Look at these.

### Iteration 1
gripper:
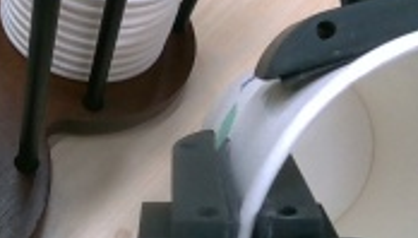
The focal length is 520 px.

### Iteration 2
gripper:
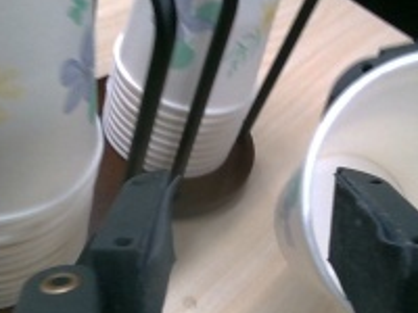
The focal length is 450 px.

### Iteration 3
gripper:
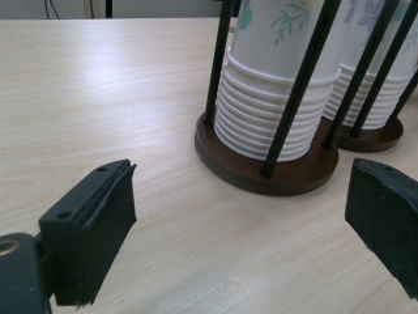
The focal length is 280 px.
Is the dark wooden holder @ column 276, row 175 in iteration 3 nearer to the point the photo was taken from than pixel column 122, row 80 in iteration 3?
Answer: Yes
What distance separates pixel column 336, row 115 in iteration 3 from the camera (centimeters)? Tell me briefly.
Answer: Its depth is about 19.4cm.
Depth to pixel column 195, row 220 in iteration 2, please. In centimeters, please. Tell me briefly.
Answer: Roughly 23.1cm.
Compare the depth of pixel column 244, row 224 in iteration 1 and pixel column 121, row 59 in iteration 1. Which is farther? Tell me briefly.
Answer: Pixel column 121, row 59 in iteration 1, I'd say.
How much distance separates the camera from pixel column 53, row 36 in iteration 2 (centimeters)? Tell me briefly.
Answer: The camera is 10.2cm from pixel column 53, row 36 in iteration 2.
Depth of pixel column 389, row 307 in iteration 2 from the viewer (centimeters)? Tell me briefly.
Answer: Estimated at 7.1cm.
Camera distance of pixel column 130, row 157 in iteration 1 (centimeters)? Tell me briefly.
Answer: 21.0cm.
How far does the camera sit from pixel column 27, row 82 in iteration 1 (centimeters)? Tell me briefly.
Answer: Close to 14.5cm.
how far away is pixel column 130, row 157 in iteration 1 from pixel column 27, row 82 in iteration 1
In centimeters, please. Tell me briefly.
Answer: Close to 7.3cm.
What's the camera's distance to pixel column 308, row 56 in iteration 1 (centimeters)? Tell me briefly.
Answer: The depth is 7.8cm.
